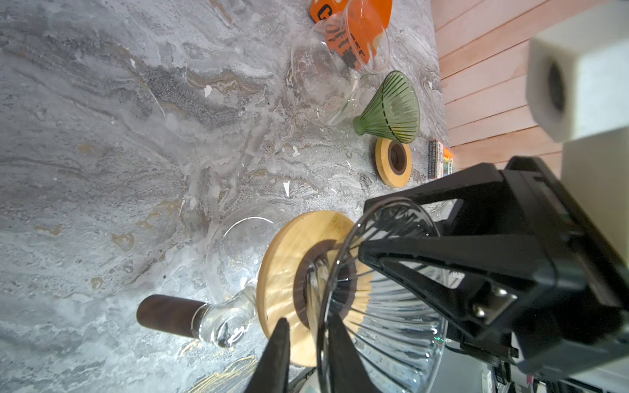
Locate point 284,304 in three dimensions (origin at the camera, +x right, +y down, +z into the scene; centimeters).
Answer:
(-1.5, 5.9, 13.6)

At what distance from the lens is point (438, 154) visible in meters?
0.524

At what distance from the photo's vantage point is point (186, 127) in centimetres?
21.9

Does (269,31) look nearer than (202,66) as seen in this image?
No

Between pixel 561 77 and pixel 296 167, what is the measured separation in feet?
0.808

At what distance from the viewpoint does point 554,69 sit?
0.237 ft

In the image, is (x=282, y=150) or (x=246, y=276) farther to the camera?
(x=282, y=150)

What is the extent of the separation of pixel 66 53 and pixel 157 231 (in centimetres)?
14.6

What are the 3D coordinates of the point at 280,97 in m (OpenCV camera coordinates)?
(-0.037, -0.128, 0.287)

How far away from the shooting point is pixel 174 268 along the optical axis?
20.7 centimetres

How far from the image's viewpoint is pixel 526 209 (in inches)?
4.28

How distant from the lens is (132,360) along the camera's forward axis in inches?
7.31

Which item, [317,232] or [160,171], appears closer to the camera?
[317,232]

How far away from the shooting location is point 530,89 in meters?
0.084

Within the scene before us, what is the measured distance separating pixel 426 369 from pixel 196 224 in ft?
0.715

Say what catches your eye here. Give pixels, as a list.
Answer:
- clear ribbed glass dripper (384, 323)
- green ribbed cone (394, 108)

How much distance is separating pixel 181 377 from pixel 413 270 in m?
0.227

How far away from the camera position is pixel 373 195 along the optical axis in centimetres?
39.4
